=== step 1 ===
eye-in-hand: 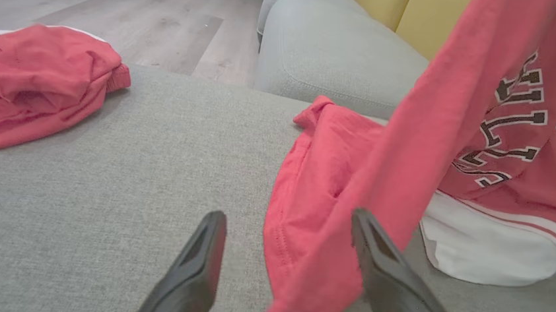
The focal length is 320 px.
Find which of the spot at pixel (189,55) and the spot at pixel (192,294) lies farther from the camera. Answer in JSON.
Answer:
{"result": "spot at pixel (189,55)"}
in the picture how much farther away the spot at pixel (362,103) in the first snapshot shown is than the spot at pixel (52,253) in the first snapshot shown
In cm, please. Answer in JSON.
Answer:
{"result_cm": 49.4}
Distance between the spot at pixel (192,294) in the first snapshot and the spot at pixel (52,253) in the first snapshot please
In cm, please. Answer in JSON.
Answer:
{"result_cm": 15.6}
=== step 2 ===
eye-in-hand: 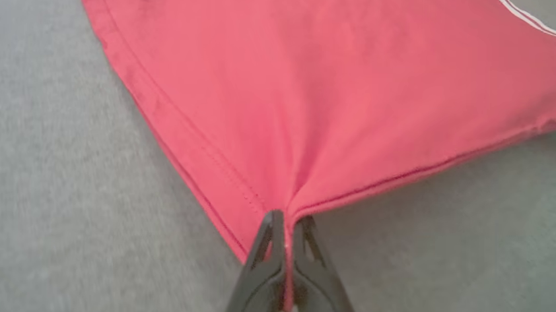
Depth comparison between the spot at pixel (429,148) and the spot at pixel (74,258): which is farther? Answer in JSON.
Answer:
{"result": "spot at pixel (429,148)"}
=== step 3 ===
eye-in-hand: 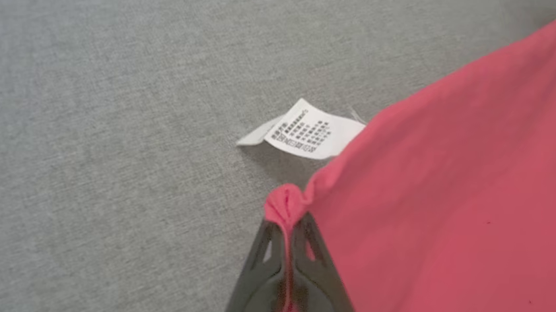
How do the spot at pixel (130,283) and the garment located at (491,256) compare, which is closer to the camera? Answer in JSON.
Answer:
{"result": "spot at pixel (130,283)"}
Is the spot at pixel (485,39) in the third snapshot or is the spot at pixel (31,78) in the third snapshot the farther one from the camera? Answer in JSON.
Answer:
{"result": "spot at pixel (485,39) in the third snapshot"}
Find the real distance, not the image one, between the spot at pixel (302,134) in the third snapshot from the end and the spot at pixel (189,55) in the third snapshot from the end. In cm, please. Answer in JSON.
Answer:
{"result_cm": 137.9}
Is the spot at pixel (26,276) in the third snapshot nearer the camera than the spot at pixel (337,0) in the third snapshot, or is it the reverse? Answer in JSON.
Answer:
{"result": "spot at pixel (26,276) in the third snapshot"}
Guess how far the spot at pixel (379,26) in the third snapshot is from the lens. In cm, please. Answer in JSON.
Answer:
{"result_cm": 21.6}
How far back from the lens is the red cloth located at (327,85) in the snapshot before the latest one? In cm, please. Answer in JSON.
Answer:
{"result_cm": 22.4}
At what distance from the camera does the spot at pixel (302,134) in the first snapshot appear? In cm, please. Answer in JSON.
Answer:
{"result_cm": 35.2}
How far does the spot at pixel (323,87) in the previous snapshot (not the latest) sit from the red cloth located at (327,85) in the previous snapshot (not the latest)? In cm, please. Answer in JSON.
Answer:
{"result_cm": 0.5}
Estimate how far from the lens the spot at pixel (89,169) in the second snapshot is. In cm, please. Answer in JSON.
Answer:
{"result_cm": 17.3}
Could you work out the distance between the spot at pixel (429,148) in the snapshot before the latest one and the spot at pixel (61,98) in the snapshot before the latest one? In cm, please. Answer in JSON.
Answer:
{"result_cm": 22.7}
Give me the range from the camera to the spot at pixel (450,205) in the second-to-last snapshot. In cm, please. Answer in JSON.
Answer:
{"result_cm": 19.6}
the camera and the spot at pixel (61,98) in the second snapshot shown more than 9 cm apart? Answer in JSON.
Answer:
{"result": true}
